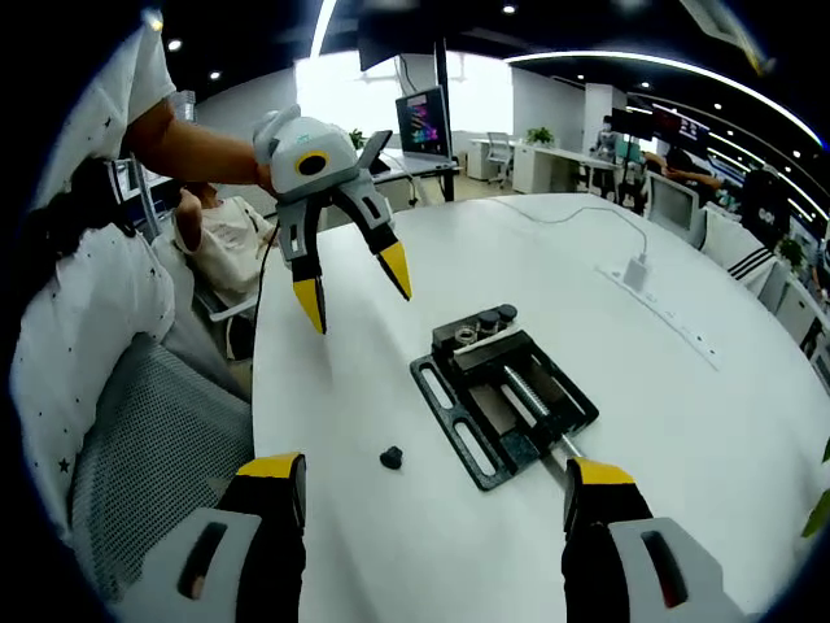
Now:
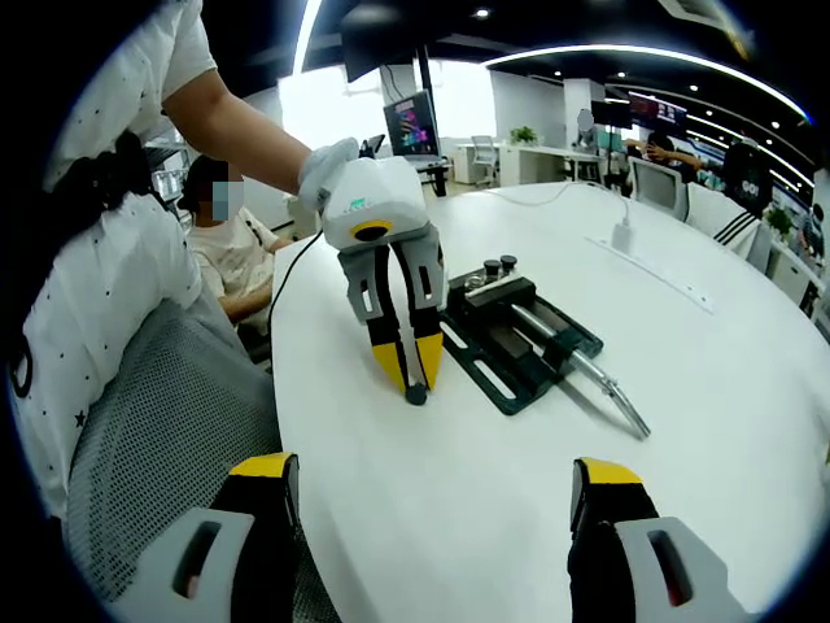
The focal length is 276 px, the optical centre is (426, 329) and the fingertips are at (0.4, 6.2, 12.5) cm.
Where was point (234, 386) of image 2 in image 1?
[212, 419]
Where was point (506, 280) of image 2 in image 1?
[502, 335]
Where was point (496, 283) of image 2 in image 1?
[489, 339]
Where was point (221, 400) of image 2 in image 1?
[200, 434]
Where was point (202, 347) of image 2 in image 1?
[180, 382]
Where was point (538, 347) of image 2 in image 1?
[527, 417]
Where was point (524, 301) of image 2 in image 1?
[519, 361]
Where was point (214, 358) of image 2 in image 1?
[192, 393]
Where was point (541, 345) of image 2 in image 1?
[530, 416]
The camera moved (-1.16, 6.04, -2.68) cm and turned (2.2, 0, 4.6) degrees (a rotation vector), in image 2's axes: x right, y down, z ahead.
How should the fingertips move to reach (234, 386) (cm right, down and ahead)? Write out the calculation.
Same point in image 1: (212, 419)
Lens distortion: too large to triangulate
Depth ≈ 23.2 cm
Right of the camera ≈ -20.1 cm
Down from the camera ≈ 5.9 cm
From the fingertips = (right, down, depth) − fingertips = (-20.1, 5.9, 23.2) − (0.4, 6.2, 12.5) = (-20.5, -0.3, 10.7) cm
Is that point where the fingertips would close? no
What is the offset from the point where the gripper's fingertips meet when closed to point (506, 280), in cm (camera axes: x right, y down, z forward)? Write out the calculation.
Same point in image 1: (502, 335)
Lens distortion: small
With the camera's turn undone = (502, 335) rotated by (-2.2, 0, -4.6) degrees = (503, 339)
Parallax in y = 339 − 280 = 59 px
Pixels from centre = 339 − 329 = 10 px
Depth = (focal length × move down − pixels from centre × move ahead) / parallax = (276 × 6.04 − 10 × (-2.68)) / 59 = (1667.04 − (-26.8)) / 59 = 1693.84 / 59 = 28.7 cm
Right of the camera ≈ 8.7 cm
Down from the camera ≈ -5.2 cm
From the fingertips = (right, down, depth) − fingertips = (8.7, -5.2, 28.7) − (0.4, 6.2, 12.5) = (8.3, -11.4, 16.2) cm
Is that point where the fingertips would close? no
